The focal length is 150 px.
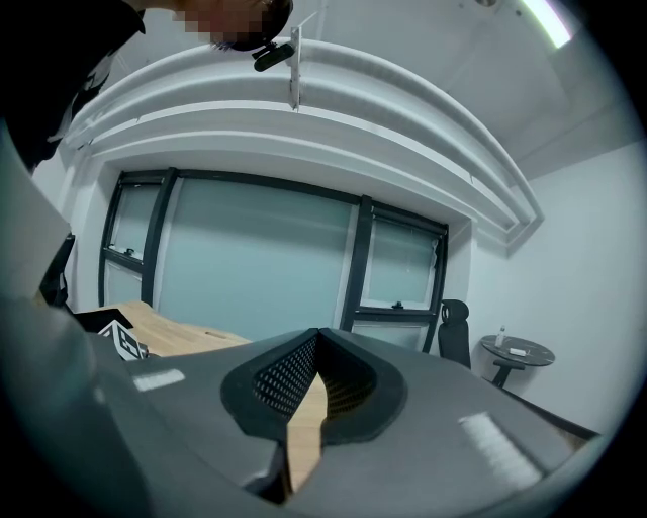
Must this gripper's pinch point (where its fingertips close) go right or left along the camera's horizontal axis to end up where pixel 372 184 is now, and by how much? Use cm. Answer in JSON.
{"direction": "right", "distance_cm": 33.5}

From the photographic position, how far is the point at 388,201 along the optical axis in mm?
1102

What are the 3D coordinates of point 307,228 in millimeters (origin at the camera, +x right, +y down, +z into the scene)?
(-105, -202, 1099)

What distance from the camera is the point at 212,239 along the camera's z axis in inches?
38.68

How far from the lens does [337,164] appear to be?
0.81 meters

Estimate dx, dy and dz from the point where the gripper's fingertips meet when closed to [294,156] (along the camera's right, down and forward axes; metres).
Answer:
(-0.148, -0.616, 0.665)

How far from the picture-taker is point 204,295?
0.95 metres

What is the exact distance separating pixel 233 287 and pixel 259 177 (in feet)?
2.70

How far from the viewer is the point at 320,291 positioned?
3.591 feet

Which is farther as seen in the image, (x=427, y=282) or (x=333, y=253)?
(x=427, y=282)

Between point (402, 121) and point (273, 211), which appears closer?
point (402, 121)

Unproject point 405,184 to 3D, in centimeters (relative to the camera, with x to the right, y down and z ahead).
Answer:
(54.5, -46.4, 87.2)

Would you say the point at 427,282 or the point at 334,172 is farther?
the point at 427,282

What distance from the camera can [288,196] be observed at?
1.09 metres

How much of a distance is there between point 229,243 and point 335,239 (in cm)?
77.0

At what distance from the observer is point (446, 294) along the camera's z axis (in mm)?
1122

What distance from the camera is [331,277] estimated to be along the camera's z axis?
111.1 centimetres

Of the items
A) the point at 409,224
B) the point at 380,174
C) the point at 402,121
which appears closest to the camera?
the point at 402,121

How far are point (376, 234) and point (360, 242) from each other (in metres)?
0.20

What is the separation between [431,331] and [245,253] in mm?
1726

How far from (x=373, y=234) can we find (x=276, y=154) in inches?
34.79

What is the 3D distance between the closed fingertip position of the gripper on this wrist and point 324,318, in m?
1.06

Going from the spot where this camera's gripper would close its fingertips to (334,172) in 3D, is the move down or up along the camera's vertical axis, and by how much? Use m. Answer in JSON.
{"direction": "up", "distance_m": 0.560}

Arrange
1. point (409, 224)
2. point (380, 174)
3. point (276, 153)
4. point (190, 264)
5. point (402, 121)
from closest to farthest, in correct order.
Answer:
point (402, 121), point (276, 153), point (380, 174), point (190, 264), point (409, 224)

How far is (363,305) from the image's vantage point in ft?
3.70

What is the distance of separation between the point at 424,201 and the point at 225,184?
149.2 cm

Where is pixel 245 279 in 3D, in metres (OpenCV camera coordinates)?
(-0.545, 0.170, 1.011)
